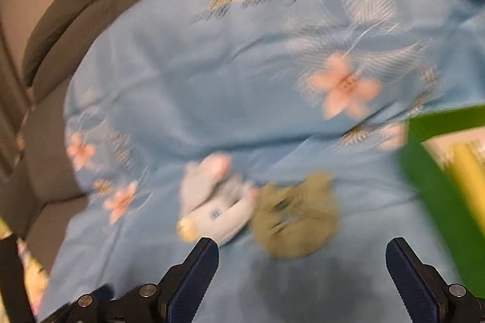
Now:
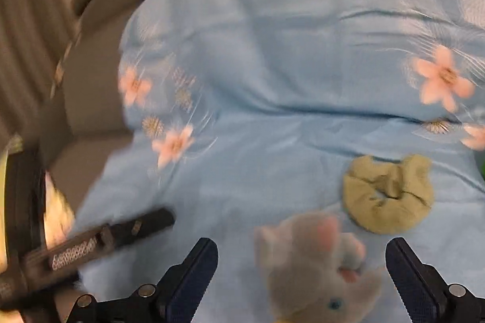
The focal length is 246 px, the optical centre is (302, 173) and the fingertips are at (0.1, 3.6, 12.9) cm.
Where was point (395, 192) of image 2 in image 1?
[298, 215]
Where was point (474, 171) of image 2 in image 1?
[392, 173]
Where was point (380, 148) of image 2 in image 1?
[291, 172]
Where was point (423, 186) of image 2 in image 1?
[325, 203]
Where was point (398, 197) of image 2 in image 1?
[300, 219]
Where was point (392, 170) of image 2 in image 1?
[293, 193]
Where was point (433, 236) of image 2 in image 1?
[346, 253]
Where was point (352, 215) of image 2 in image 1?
[263, 245]
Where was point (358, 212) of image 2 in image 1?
[266, 242]
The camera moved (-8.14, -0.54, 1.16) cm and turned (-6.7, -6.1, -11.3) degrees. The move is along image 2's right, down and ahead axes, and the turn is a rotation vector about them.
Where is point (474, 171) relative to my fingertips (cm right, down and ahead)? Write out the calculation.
Match in image 1: (392, 173)
Lens distortion: too large to triangulate
Depth by eye ≈ 26.1 cm
Right of the camera ≈ 22.1 cm
Down from the camera ≈ -0.2 cm
Offset = (right, down, depth) - fingertips = (22.1, -0.2, 26.1) - (0.1, 3.6, 12.9) = (22.0, -3.8, 13.2) cm
If I closed now, would that point be between the fingertips? no
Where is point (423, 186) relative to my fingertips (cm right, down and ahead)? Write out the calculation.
Match in image 1: (325, 203)
Lens distortion: too large to triangulate
Depth by eye ≈ 23.6 cm
Right of the camera ≈ 12.7 cm
Down from the camera ≈ 1.4 cm
Offset = (right, down, depth) - fingertips = (12.7, 1.4, 23.6) - (0.1, 3.6, 12.9) = (12.6, -2.2, 10.7) cm
If I closed now, would that point be between the fingertips? no
